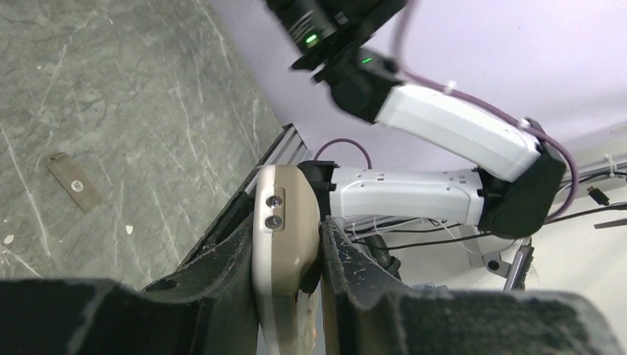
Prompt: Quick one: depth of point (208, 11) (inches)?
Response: 25.3in

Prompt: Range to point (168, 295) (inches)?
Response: 2.7in

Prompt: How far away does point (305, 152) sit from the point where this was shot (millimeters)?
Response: 803mm

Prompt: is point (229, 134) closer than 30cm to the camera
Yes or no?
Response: no

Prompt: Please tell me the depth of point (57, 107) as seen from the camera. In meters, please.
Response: 0.348m

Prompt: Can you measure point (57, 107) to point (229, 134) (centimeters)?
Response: 26.3cm

